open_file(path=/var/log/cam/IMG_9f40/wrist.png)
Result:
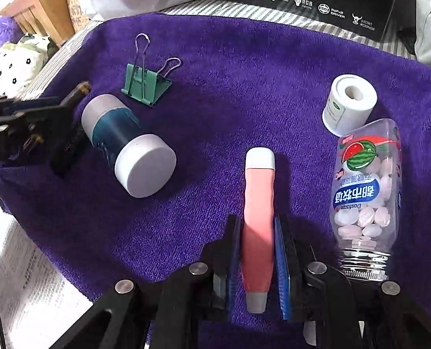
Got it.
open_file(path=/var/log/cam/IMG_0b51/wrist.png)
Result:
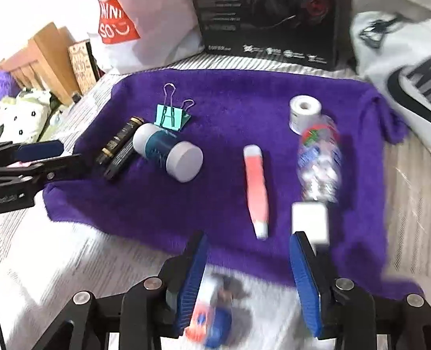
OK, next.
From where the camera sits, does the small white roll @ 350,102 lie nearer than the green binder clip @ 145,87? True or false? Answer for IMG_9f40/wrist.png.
True
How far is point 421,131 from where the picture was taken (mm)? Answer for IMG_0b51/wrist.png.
179
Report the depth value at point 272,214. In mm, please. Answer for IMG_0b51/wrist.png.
200
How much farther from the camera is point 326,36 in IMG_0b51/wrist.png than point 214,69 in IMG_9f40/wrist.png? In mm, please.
72
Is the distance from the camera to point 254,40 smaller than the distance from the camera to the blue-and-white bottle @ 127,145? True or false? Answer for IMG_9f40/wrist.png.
False
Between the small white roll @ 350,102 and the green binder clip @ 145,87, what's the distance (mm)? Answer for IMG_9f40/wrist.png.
146
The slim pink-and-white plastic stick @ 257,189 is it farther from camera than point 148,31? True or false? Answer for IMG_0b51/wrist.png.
False
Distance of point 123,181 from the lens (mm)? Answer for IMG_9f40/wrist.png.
124
